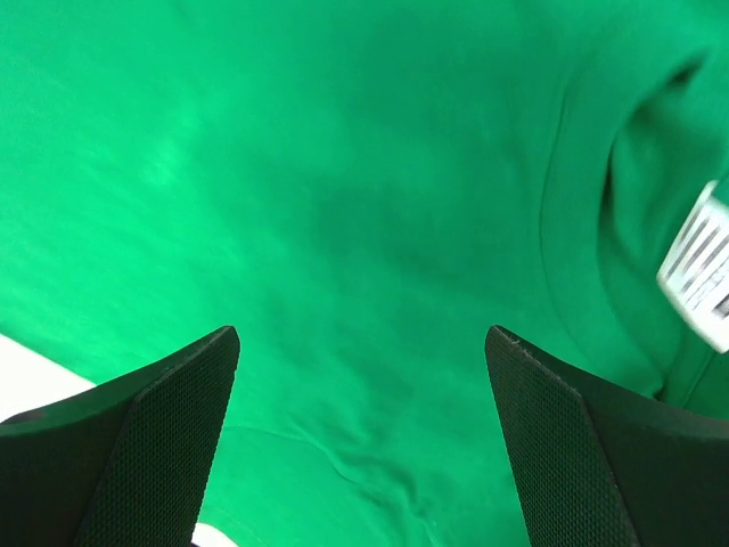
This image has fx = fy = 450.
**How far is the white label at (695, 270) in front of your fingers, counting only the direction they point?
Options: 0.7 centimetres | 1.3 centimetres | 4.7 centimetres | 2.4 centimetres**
2.4 centimetres

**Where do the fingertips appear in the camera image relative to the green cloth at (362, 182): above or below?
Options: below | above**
below

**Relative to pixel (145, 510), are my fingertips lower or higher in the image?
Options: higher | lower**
higher

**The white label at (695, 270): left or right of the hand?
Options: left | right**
right

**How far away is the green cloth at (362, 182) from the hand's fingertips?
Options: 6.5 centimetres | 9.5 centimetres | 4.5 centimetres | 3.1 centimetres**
6.5 centimetres

